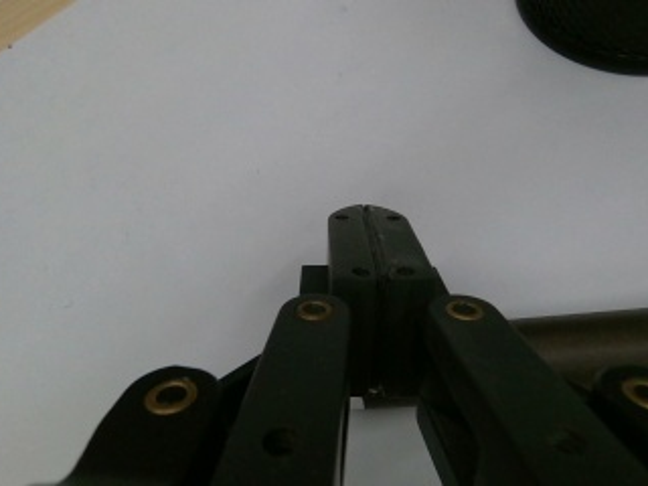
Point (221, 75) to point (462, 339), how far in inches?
Approximately 5.9 in.

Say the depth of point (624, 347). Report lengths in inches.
Approximately 3.9 in.

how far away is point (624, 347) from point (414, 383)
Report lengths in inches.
Approximately 2.2 in.

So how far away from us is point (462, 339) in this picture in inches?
Approximately 2.6 in.

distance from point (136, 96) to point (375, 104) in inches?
Approximately 3.9 in.

